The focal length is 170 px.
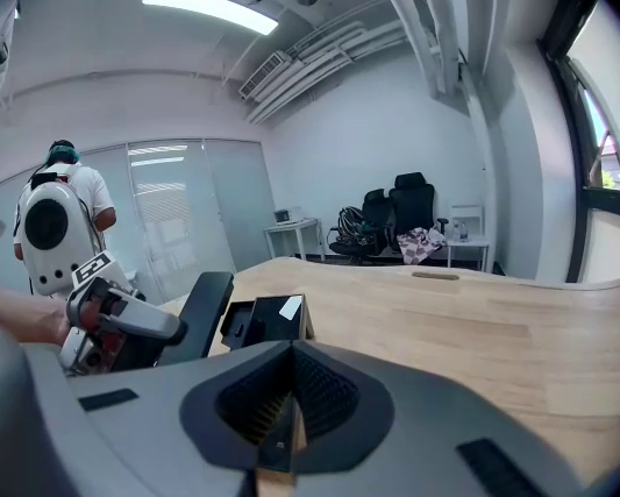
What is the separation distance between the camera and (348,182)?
2.436m

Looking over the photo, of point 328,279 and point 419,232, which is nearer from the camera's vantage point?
point 328,279

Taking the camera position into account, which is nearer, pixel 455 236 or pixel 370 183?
pixel 455 236

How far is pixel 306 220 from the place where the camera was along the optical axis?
9.205 feet

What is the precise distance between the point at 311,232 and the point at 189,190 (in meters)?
2.058

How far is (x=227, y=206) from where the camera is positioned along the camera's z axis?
2.592 metres

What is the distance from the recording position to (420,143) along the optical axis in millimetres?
1744

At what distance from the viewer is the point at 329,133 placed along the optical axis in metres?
2.380

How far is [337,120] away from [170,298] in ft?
11.352

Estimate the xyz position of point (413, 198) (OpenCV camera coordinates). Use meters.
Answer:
(1.198, -0.579, 1.876)

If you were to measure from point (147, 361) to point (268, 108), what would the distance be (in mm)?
3390

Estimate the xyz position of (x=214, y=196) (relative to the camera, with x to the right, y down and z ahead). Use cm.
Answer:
(-144.7, -82.0, 241.8)

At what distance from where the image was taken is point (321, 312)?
0.342 m

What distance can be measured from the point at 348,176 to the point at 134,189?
2.896 meters

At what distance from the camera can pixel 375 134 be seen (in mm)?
2020

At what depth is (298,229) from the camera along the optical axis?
2.579 metres

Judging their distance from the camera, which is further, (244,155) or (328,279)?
(244,155)

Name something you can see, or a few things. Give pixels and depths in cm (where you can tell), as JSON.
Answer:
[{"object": "person", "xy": [92, 194]}, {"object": "handset", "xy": [197, 304], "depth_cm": 16.6}]
